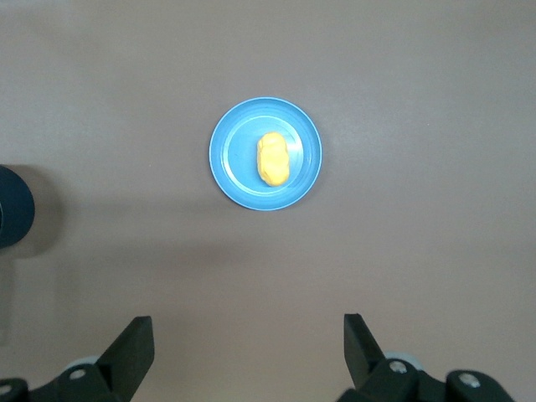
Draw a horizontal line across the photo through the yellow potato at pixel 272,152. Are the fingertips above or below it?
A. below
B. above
A
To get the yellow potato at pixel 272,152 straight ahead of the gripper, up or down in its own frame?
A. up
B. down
A
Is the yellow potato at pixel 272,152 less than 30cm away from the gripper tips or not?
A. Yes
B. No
B
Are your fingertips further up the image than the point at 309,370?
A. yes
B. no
A
